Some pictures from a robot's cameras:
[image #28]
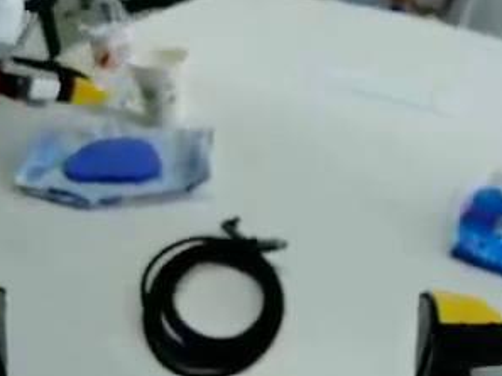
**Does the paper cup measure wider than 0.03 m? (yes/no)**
Yes.

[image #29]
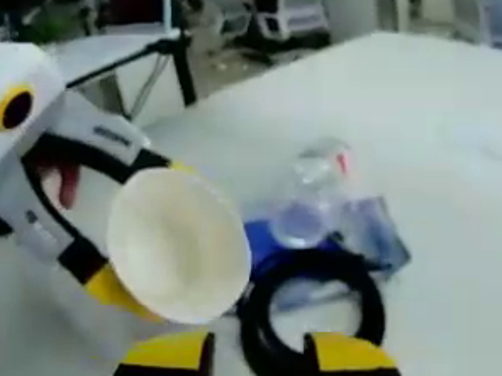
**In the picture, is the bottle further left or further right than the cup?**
Right.

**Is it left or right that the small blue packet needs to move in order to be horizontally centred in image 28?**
Left.

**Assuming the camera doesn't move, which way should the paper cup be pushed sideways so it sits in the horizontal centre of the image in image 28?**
Right.

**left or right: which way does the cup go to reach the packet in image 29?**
Right.

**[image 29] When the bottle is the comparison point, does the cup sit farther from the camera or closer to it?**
Closer.

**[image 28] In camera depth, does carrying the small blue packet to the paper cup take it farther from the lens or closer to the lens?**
Farther.

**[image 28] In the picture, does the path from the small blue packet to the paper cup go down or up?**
Up.

